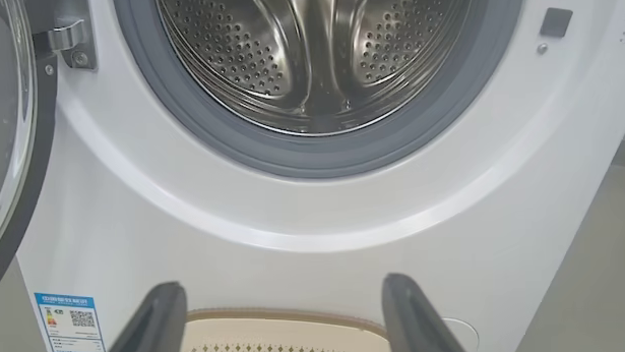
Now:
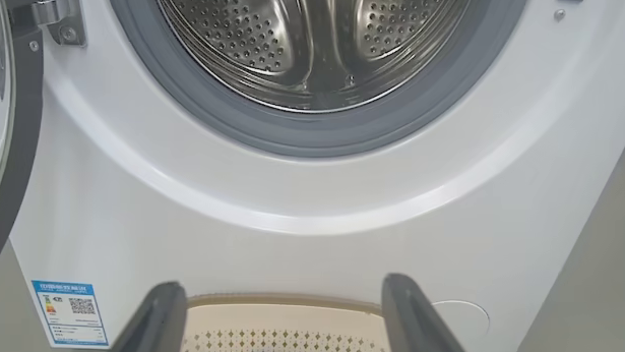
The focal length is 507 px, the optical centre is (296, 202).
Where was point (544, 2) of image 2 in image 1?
[528, 37]
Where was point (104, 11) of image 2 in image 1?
[114, 37]
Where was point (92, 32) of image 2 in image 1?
[103, 56]
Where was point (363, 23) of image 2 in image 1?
[359, 51]
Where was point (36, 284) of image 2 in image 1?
[38, 296]
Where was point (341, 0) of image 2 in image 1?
[339, 29]
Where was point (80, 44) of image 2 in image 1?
[91, 68]
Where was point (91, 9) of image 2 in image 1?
[103, 35]
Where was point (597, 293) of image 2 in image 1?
[585, 314]
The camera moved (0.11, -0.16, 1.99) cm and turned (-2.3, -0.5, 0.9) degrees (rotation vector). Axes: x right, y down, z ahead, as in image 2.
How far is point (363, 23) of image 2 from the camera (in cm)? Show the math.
Same point in image 1: (359, 51)
Lens distortion: small
Corrected for the turn = (359, 51) rotated by (2.3, 0.5, -0.9) degrees = (362, 27)
Parallax in y = 27 − 23 = 4 px, too small to triangulate
Depth ≈ 43.0 cm
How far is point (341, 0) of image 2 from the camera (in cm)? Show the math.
Same point in image 1: (339, 29)
Lens distortion: small
Corrected for the turn = (339, 29) rotated by (2.3, 0.5, -0.9) degrees = (341, 5)
Parallax in y = 5 − 0 = 5 px, too small to triangulate
Depth ≈ 42.6 cm
